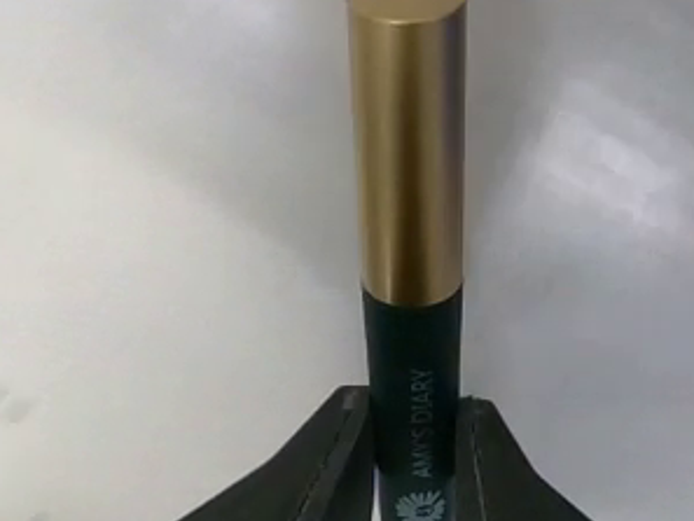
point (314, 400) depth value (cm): 17.8
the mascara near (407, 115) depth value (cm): 10.6
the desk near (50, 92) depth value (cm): 14.1
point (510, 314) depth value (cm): 16.0
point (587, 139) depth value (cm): 13.7
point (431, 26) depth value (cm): 9.9
